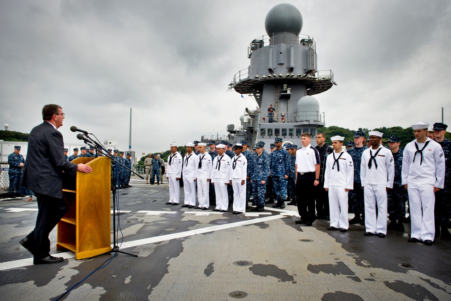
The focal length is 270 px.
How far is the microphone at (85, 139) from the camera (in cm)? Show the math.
Edge pixels: (77, 134), (92, 142)
Physical size across the line of sight ≈ 21.9 cm
Size in the image = √((92 - 77)² + (142 - 134)²) = 17 px
Distance from the camera = focal length · physical size / size in the image = 270 · 21.9 / 17 = 347.8 cm
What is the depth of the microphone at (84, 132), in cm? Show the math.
Edge pixels: (71, 126), (90, 134)
Physical size across the line of sight ≈ 25.9 cm
Size in the image = √((90 - 71)² + (134 - 126)²) = 21 px
Distance from the camera = focal length · physical size / size in the image = 270 · 25.9 / 21 = 333.0 cm
